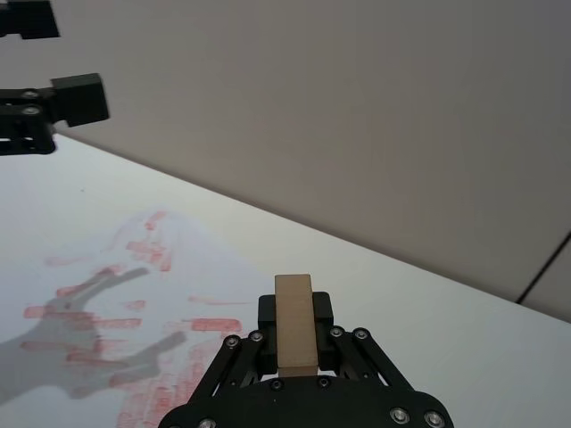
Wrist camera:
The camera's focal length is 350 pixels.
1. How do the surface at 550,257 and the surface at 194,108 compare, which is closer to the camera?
The surface at 550,257.
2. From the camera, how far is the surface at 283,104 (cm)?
37.3 cm.
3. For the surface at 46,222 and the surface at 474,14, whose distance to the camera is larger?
The surface at 46,222.
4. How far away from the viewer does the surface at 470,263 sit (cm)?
37.8 cm.
